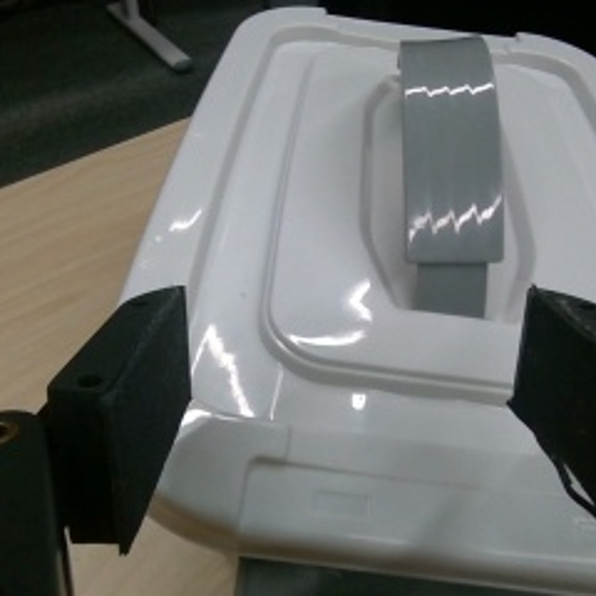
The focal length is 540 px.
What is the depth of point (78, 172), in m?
0.38
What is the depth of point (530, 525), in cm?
10.6
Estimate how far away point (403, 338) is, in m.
0.13
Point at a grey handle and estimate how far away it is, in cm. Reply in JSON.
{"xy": [450, 150], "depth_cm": 14.2}
